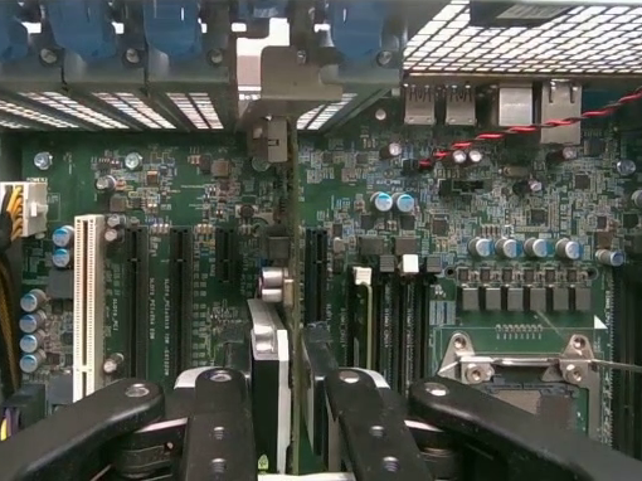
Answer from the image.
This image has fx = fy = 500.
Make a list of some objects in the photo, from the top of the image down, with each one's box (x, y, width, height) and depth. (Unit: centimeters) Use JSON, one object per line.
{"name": "blue plastic clip", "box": [45, 0, 71, 62], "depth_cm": 10.8}
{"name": "blue plastic clip", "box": [327, 0, 62, 62], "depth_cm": 10.8}
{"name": "blue silver capacitor", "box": [391, 193, 24, 21], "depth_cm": 22.6}
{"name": "white expansion slot", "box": [73, 214, 31, 188], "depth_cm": 21.8}
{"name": "blue silver capacitor", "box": [52, 225, 22, 23], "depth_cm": 22.3}
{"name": "black expansion slot", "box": [169, 227, 25, 155], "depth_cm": 22.8}
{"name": "black expansion slot", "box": [123, 227, 27, 152], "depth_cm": 22.6}
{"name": "black expansion slot", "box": [214, 227, 26, 56], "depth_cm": 22.7}
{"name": "black expansion slot", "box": [303, 228, 26, 96], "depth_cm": 22.5}
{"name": "blue silver capacitor", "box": [52, 248, 20, 20], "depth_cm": 22.3}
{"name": "blue silver capacitor", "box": [20, 288, 28, 24], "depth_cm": 22.3}
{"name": "blue silver capacitor", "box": [19, 310, 28, 24], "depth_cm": 22.2}
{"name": "blue silver capacitor", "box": [19, 350, 26, 24], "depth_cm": 22.2}

